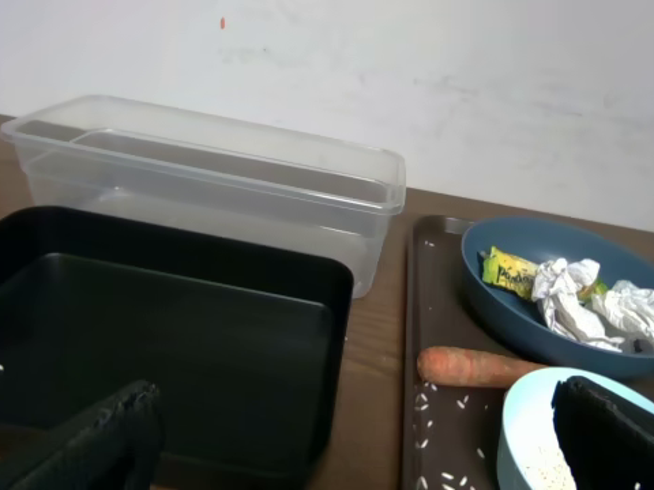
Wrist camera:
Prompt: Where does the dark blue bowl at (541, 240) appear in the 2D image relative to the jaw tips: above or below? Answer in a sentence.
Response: The dark blue bowl at (541, 240) appears above the jaw tips in the 2D image.

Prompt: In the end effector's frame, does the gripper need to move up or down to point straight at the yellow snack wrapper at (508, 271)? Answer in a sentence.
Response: Shift down.

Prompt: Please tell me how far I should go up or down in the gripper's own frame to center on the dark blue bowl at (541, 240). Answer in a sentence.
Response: It's 13.1cm down.

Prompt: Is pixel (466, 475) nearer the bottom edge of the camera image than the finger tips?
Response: Yes.

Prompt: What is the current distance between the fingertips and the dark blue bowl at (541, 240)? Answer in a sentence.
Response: It's 43.0cm.

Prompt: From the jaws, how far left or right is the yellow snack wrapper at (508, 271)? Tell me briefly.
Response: 14.9cm right.

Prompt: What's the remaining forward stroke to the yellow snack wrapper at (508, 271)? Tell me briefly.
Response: 30.6cm forward.

